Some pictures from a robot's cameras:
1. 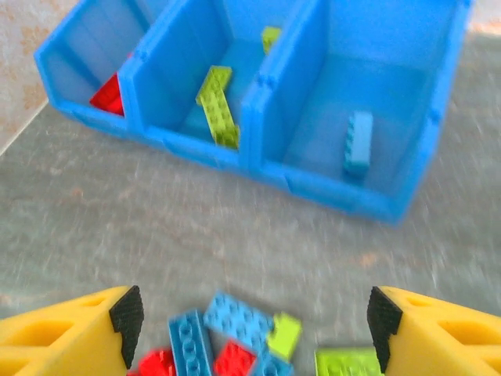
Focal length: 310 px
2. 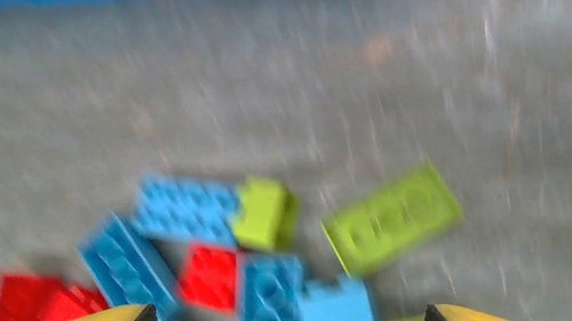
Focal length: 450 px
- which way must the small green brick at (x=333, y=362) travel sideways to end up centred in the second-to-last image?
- left
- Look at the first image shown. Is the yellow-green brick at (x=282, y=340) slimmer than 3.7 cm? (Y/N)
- Y
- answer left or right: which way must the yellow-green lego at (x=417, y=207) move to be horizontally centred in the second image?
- left
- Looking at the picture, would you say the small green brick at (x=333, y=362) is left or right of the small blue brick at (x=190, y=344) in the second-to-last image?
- right
